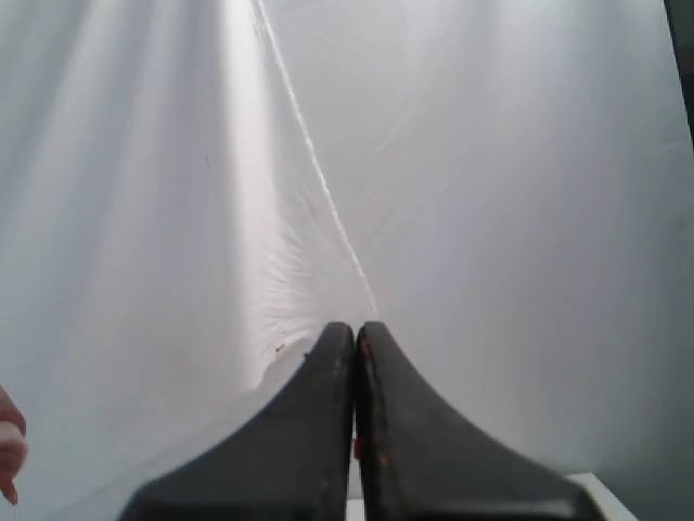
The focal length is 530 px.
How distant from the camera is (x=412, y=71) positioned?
717mm

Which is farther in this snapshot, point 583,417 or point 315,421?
point 583,417

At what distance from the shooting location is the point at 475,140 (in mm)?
712

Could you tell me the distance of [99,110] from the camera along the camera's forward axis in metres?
0.711

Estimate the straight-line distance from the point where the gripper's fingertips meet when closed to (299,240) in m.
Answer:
0.600

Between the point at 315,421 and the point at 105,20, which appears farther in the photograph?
the point at 105,20

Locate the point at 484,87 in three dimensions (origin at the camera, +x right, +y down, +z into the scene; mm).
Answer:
(182, -200, 709)

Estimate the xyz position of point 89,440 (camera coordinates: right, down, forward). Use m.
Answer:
(-0.355, 0.278, 0.744)

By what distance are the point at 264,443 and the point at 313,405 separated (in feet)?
0.043

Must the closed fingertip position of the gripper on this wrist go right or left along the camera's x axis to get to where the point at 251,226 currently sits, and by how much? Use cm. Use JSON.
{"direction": "left", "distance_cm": 12.4}

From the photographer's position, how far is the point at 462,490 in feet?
0.180

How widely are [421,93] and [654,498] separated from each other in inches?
24.10

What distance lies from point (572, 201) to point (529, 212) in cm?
5.4

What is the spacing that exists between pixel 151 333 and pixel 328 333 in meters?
0.670

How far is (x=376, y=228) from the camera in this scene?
2.379 feet

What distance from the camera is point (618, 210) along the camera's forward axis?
68.7cm

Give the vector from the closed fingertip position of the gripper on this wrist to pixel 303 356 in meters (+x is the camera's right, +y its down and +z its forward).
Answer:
(-0.061, 0.126, 0.606)

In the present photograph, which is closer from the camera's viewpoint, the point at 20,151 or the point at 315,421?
the point at 315,421

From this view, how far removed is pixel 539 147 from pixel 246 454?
704 mm

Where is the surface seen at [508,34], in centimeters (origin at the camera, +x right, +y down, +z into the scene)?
(21.1, -26.8, 70.6)

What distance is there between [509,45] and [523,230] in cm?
24.4

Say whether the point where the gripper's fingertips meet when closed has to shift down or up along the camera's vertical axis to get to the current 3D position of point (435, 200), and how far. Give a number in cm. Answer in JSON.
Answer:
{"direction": "up", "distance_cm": 8.6}

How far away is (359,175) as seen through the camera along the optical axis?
2.370 ft

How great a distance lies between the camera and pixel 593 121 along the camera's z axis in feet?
2.261

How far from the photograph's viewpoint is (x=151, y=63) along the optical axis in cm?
69.4
